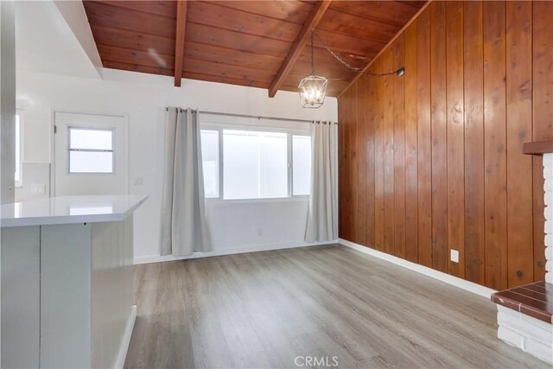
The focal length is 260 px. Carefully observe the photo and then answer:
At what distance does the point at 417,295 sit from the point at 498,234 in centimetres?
94

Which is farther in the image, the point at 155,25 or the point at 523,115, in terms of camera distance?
the point at 155,25

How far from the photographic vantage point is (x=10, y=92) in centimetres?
155

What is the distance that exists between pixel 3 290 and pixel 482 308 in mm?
3217

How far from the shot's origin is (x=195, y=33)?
3186 millimetres

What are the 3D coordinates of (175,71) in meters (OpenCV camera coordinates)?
(-1.34, -1.51, 3.52)

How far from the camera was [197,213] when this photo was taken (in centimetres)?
379

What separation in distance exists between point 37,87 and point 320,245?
14.7 ft

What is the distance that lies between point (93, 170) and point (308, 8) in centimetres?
332

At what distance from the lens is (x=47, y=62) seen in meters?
2.89

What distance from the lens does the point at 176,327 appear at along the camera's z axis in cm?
206

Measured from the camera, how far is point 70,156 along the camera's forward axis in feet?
10.8

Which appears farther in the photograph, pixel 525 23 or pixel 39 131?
pixel 39 131

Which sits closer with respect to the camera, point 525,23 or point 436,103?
point 525,23

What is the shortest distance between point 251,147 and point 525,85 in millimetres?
3224

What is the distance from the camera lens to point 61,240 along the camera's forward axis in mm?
1024

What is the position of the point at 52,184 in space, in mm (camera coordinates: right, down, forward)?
(-2729, 0, 3219)

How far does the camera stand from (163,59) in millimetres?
3461

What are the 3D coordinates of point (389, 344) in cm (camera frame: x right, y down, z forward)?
(79, 112, 185)

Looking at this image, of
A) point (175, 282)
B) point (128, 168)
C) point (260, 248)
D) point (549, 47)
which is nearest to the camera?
point (549, 47)

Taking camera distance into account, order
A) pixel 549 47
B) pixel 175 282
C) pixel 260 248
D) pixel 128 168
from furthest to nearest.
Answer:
1. pixel 260 248
2. pixel 128 168
3. pixel 175 282
4. pixel 549 47

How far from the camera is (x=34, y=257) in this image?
100cm

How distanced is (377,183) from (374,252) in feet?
3.43
